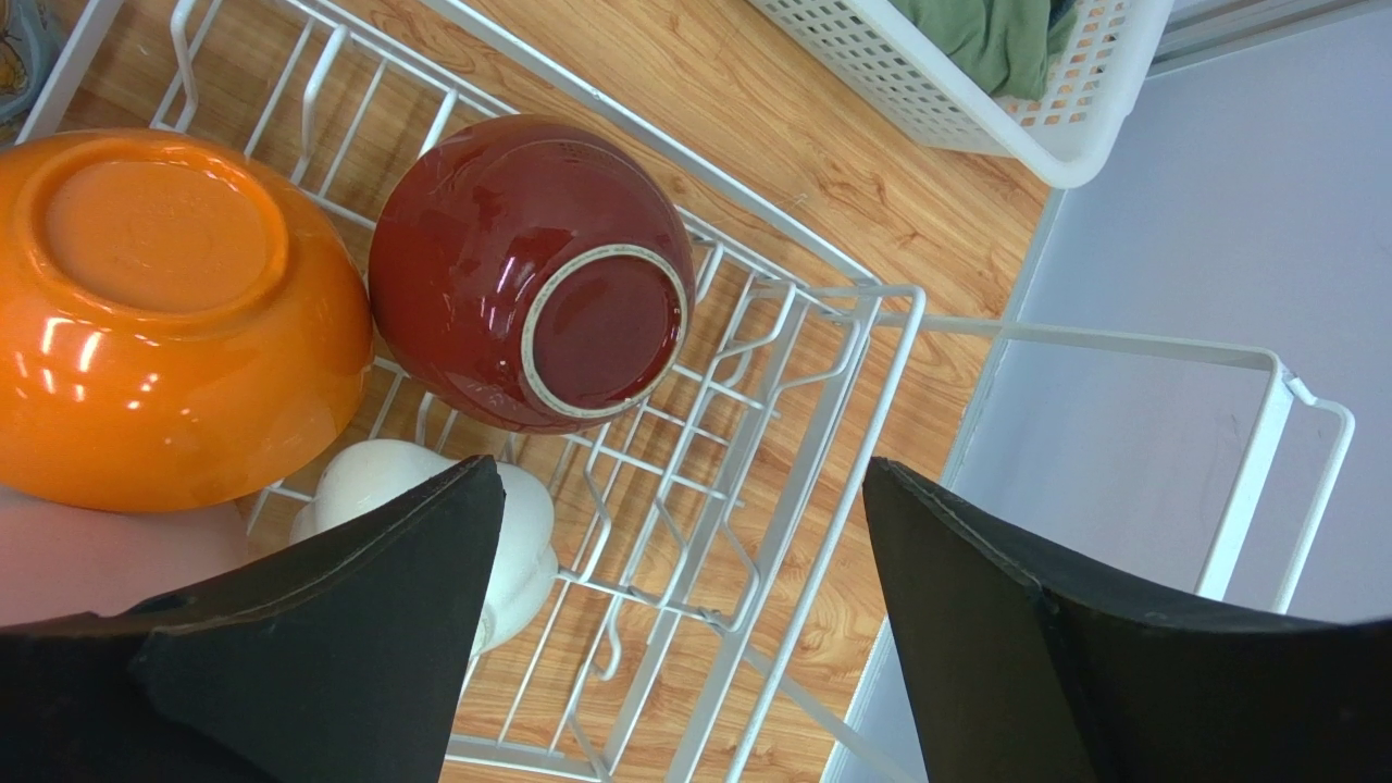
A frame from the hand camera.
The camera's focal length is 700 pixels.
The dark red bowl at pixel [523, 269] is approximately 0.106 meters in width.
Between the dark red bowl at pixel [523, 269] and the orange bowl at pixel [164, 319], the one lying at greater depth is the dark red bowl.
